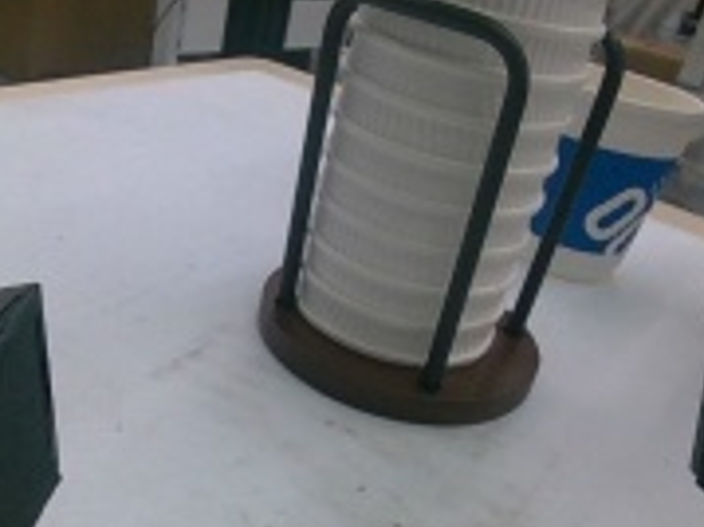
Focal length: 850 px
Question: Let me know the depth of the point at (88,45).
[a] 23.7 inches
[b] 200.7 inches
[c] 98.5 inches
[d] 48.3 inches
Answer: [c]

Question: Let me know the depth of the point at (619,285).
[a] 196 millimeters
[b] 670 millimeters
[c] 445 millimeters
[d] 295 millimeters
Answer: [c]

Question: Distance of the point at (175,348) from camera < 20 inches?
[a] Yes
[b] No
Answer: [a]

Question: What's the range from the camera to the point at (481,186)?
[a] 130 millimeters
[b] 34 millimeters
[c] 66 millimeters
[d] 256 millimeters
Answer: [d]

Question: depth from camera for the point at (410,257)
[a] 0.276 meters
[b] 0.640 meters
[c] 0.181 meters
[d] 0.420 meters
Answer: [a]

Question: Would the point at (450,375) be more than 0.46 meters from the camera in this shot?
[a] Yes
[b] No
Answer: [b]

